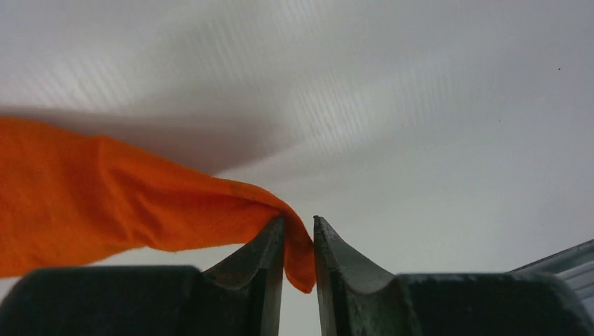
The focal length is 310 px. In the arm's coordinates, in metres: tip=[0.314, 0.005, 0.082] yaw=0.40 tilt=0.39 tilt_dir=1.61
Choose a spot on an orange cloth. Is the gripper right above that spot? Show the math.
Orange cloth: at (104, 203)
Going straight down, the gripper lands at: (284, 166)
Error right in the image ≈ -0.103 m
Error up in the image ≈ 0.000 m
Image right, in the arm's axes = (cos(yaw), sin(yaw)) = (cos(0.40), sin(0.40)) = (0.921, 0.389)
Image up, in the arm's axes = (-sin(yaw), cos(yaw)) = (-0.389, 0.921)
Move = error right × image right + error up × image up = -0.103 × (0.921, 0.389) + 0.000 × (-0.389, 0.921) = (-0.095, -0.040) m
New position = tip + move = (0.314, 0.005) + (-0.095, -0.040) = (0.219, -0.035) m
Length of the move = √((-0.095)² + (-0.040)²) = 0.103 m
Lined up (within 0.02 m)? 0.103 ≥ 0.02, so no
